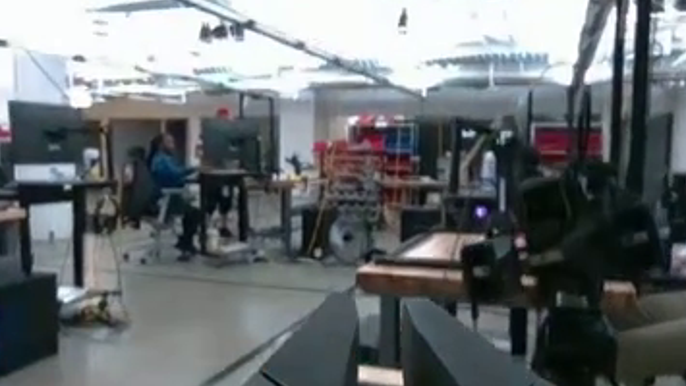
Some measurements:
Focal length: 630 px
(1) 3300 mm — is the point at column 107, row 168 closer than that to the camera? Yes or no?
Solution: no
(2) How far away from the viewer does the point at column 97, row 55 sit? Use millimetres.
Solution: around 5411 mm
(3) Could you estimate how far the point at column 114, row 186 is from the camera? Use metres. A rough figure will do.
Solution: around 4.96 m
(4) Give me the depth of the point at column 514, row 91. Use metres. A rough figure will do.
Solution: around 5.25 m
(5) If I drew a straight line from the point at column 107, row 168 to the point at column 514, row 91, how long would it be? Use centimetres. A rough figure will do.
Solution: around 348 cm
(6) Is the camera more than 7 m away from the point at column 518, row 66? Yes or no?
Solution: no
